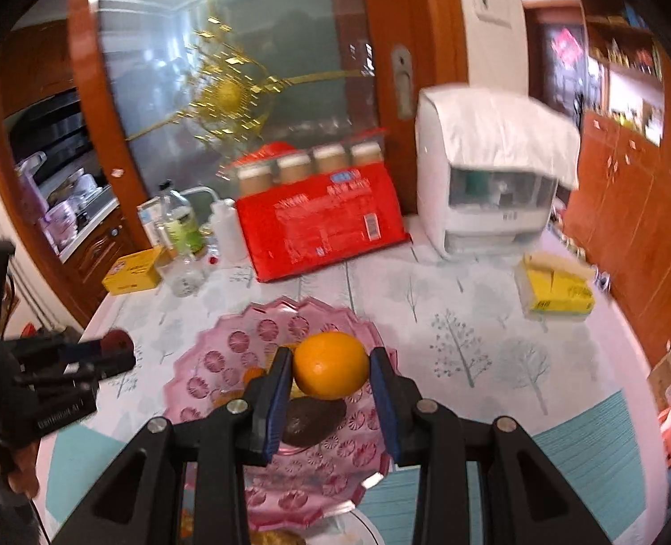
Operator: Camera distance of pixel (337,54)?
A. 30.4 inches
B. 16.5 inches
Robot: B
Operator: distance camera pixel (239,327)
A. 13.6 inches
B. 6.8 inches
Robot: A
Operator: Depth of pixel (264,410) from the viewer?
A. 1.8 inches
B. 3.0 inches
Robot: B
